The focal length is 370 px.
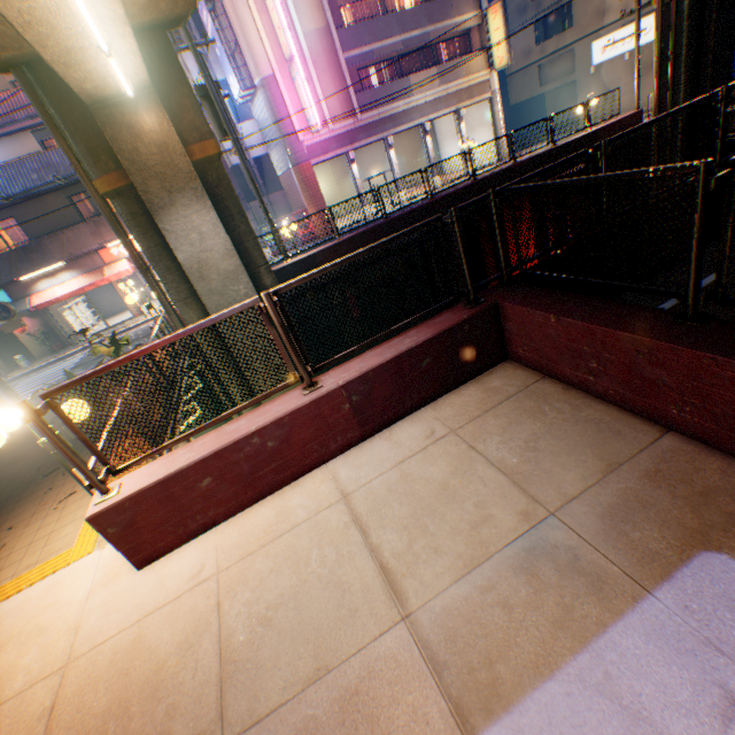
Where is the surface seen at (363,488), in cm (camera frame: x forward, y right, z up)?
(416, -5, -137)

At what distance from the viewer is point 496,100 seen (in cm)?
2594

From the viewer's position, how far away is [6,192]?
17594 millimetres

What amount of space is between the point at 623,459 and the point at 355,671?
9.47 ft

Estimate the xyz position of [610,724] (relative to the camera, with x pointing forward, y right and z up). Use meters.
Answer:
(2.05, 1.36, -1.99)

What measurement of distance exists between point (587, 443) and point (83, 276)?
992 inches

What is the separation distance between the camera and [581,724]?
6.84 feet

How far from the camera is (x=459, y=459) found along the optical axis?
13.3 ft

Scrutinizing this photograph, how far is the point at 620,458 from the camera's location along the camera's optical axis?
3.41 m

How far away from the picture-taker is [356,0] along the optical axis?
71.8 ft

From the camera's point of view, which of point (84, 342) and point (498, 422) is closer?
point (498, 422)

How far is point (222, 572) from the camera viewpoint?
3830 mm

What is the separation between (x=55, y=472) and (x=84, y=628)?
4.75 meters

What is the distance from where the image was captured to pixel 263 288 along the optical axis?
38.2ft

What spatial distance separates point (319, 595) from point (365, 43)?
27964 mm

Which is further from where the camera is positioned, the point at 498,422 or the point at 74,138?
the point at 74,138

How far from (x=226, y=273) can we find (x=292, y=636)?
982 centimetres

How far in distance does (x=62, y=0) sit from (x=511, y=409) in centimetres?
802

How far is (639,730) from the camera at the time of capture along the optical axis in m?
2.00

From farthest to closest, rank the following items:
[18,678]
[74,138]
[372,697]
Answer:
[74,138]
[18,678]
[372,697]

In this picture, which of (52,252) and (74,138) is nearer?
(74,138)

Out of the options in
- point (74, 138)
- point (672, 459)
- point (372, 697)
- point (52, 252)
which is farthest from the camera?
point (52, 252)

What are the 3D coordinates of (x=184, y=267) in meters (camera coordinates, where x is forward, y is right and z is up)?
(10.29, -5.13, 2.81)
